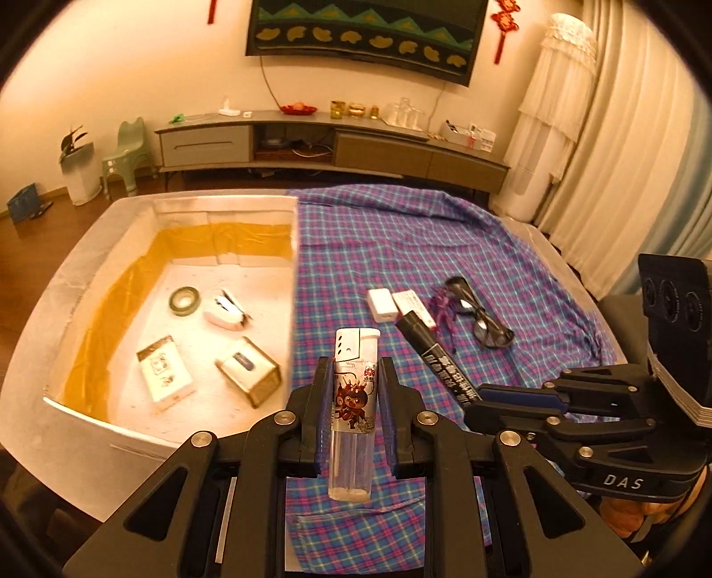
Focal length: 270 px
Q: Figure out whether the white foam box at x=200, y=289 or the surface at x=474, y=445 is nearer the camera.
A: Between the surface at x=474, y=445 and the white foam box at x=200, y=289, the lens is nearest to the surface at x=474, y=445.
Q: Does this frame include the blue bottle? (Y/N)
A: N
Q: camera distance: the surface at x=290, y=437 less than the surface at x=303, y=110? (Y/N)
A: Y
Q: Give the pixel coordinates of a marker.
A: x=434, y=355
